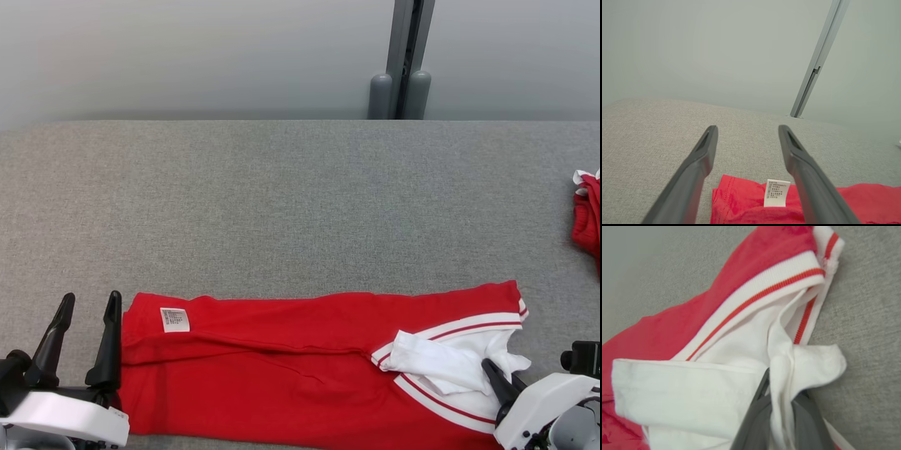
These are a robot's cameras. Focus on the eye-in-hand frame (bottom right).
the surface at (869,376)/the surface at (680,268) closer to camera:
surface at (869,376)
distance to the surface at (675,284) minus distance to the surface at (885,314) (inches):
5
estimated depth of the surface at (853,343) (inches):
3
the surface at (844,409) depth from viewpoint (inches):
3
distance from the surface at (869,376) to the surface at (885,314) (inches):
1
